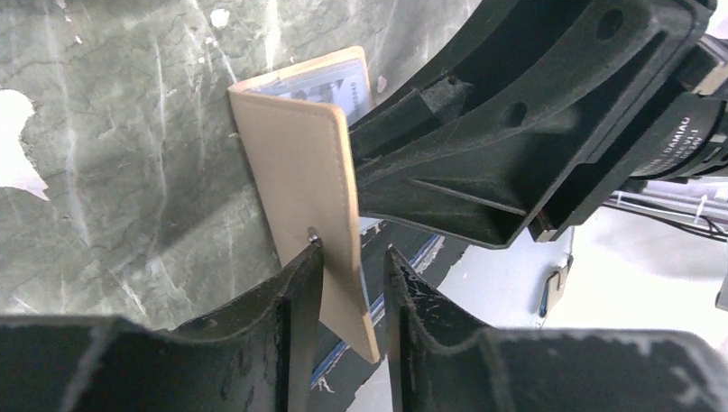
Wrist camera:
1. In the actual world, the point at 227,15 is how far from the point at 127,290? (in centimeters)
around 11.5 centimeters
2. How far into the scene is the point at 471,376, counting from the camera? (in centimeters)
around 3.3 centimeters
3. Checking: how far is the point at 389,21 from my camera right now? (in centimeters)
around 22.9 centimeters
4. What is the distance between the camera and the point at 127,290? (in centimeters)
around 15.0 centimeters
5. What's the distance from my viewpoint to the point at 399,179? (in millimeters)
around 148 millimeters
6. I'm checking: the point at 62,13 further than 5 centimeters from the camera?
yes
